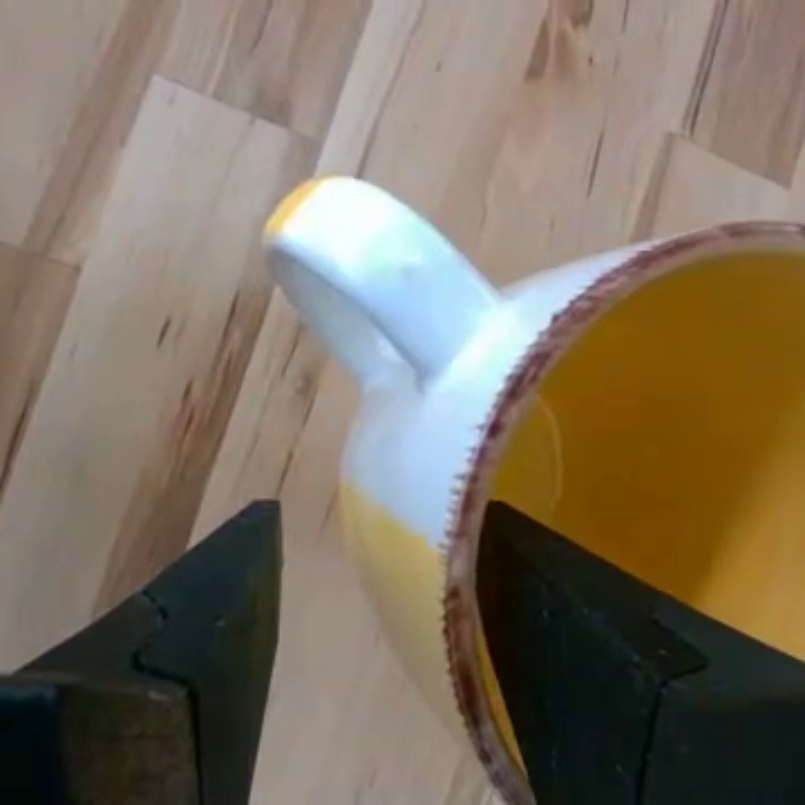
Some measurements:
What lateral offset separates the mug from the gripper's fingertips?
0.058 m right
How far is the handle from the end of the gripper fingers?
0.037 m
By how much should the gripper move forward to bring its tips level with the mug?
0.021 m
